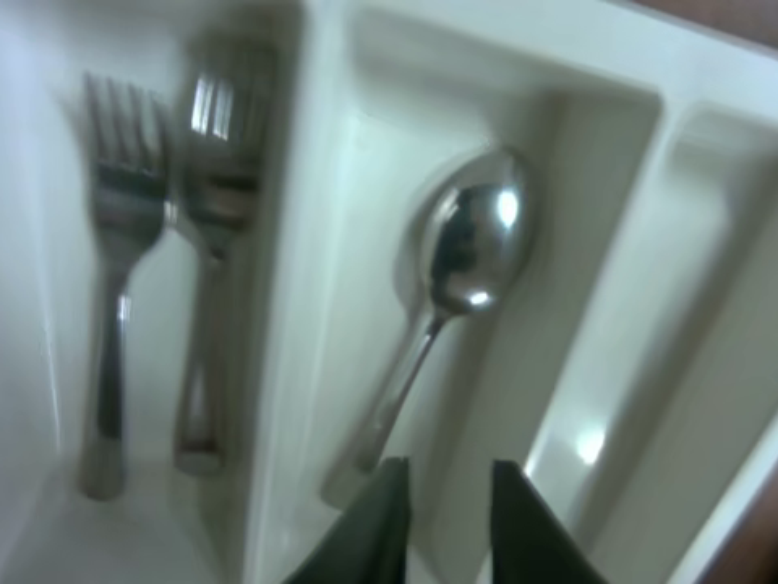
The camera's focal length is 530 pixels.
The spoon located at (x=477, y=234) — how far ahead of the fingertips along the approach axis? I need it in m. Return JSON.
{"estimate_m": 0.127}
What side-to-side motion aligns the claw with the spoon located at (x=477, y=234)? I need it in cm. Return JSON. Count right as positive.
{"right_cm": 1.2}
